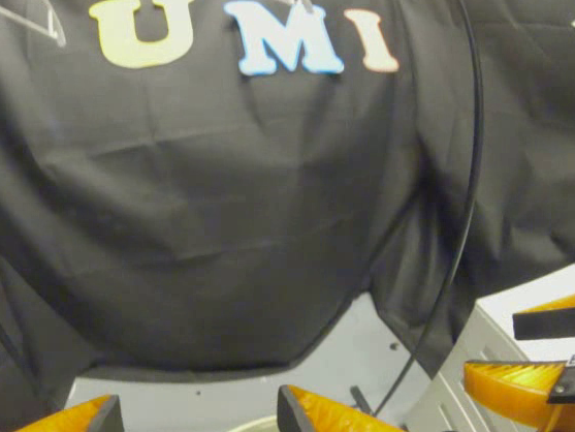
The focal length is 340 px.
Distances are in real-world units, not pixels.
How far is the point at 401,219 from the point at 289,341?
0.66m

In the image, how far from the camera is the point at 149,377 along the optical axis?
1.01m

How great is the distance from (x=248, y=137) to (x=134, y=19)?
526mm

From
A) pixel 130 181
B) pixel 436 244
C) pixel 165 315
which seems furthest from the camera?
pixel 436 244

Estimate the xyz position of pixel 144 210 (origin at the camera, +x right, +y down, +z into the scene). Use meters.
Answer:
(-0.385, -0.020, 0.830)

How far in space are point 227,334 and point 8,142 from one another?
1016mm

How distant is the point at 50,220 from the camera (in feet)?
2.56

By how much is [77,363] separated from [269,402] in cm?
75.7

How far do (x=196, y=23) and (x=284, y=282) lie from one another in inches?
36.27

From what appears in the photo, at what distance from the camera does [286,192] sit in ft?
3.07

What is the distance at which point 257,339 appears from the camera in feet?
3.65

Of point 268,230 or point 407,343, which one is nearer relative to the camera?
point 268,230

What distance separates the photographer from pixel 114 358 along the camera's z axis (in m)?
1.00

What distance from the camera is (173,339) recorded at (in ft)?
3.29

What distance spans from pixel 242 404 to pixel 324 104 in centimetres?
116.0

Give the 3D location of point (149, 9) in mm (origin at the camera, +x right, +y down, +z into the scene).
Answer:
(-336, -692, 722)

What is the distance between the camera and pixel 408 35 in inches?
38.43

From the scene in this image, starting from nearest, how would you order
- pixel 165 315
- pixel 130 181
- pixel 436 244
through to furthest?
1. pixel 130 181
2. pixel 165 315
3. pixel 436 244

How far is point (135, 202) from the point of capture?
2.684 ft

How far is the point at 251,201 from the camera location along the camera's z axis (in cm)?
92.1

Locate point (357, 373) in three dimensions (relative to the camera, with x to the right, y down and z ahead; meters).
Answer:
(0.350, 0.741, 1.259)

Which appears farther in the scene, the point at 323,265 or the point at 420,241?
the point at 420,241

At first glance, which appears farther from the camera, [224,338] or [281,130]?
[224,338]
